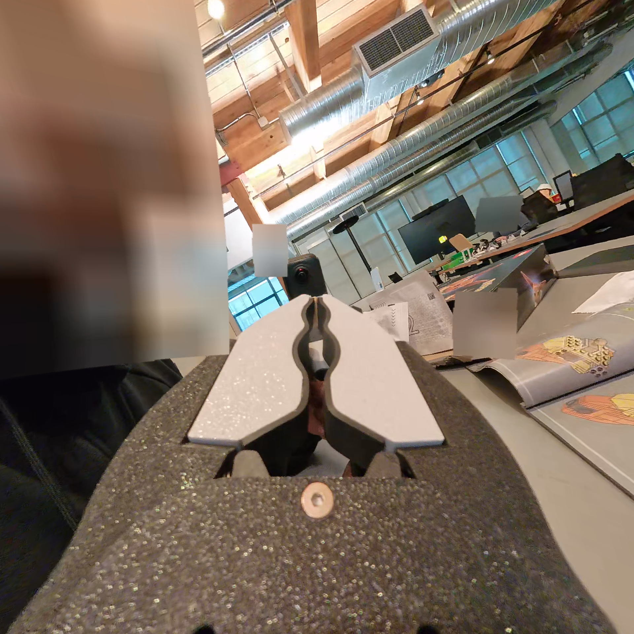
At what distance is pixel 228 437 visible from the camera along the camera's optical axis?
0.06 metres

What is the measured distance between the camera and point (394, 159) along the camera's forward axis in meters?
4.82

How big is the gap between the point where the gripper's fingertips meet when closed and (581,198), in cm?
360.5

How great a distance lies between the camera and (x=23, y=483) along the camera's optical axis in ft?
0.52

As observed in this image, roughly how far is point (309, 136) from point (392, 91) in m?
0.92

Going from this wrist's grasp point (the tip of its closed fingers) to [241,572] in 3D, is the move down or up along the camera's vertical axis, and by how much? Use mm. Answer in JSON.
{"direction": "down", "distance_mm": 49}

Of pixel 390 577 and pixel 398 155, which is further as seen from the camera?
pixel 398 155

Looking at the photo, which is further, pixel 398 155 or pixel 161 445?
pixel 398 155

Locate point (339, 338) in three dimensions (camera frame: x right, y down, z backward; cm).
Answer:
(0.8, 0.8, -9.7)

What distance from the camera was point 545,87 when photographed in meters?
4.98

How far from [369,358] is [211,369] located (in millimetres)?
50

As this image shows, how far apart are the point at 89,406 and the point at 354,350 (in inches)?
9.93

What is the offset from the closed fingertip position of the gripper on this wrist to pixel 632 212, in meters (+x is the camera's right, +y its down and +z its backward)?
(2.349, -0.768, -1.834)

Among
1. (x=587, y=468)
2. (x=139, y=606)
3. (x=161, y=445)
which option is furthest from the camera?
(x=587, y=468)

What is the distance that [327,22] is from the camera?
260.6cm

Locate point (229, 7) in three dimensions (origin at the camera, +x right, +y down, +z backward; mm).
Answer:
(-682, -2425, -2086)

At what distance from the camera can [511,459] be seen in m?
0.06

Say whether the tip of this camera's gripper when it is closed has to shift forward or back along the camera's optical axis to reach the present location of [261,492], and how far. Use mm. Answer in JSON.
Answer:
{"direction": "back", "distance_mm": 94}

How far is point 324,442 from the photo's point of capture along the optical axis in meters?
0.37

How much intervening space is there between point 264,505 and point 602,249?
81.4 cm

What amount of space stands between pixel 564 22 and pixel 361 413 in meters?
7.18

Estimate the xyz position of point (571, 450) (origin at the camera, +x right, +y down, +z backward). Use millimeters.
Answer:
(173, 91, -181)

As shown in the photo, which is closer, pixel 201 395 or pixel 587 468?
pixel 201 395

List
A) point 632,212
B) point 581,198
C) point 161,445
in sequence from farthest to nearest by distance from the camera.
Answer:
1. point 581,198
2. point 632,212
3. point 161,445

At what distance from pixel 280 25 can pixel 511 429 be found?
3.39 meters

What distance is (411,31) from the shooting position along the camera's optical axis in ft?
7.49

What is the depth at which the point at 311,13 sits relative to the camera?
2.08 metres
